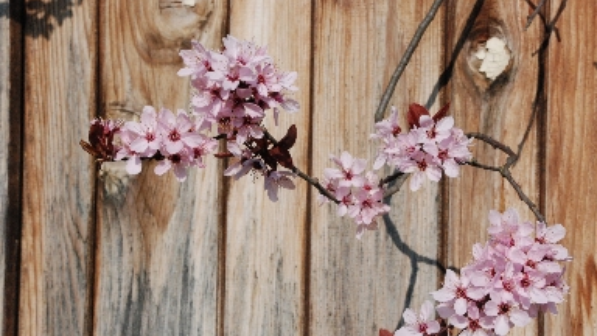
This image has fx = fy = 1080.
**Question:** Find the distance between the knot in wood at (488, 56) and the camera. Roughly is fine. Reply in plain English.
**Answer:** It's 647 millimetres away.

**Question:** How far is the thin twig at (305, 176) to the blossom cluster at (213, 109)? Roughly is fine. Reply in plain English.
**Answer:** roughly 66 millimetres

**Question:** The point at (115, 16): how much farther than the pale pink flower at (457, 294)? Roughly is fine. Reply in plain English.
**Answer:** The point at (115, 16) is farther by 105 millimetres.

**Question:** What depth would a depth sensor at the camera report for the thin twig at (305, 176)? Roughly is fine. Reply in plain English.
**Answer:** Estimated at 569 millimetres.

**Question:** From the camera's viewpoint, is the blossom cluster at (213, 109) closer in than the point at (109, 2)?
**Answer:** Yep

**Question:** Give the depth of the pink blossom at (418, 324) relative to the camera. Roughly is fine. Reply in plain English.
**Answer:** Approximately 587 millimetres.

**Question:** I need the actual distance from the point at (109, 2) to the pale pink flower at (457, 294), not the on-screen one. Roughly is fine. Reply in plain English.
**Answer:** Roughly 284 millimetres.

